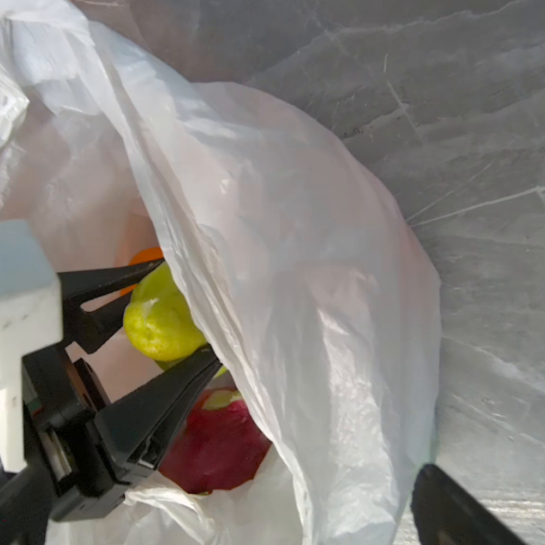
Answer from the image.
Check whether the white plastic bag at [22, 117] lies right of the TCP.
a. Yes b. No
b.
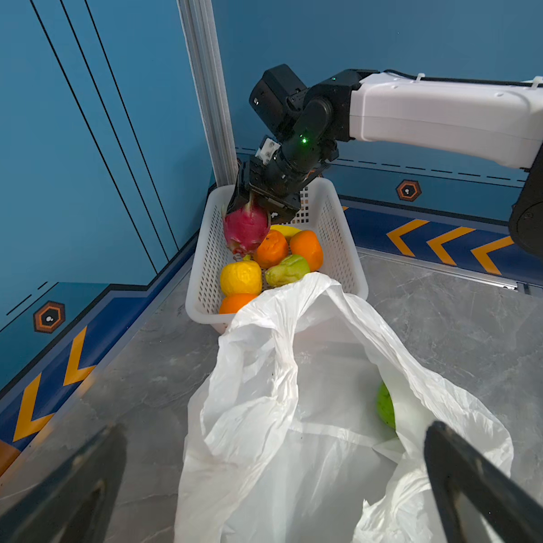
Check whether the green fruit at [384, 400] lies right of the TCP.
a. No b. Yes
b.
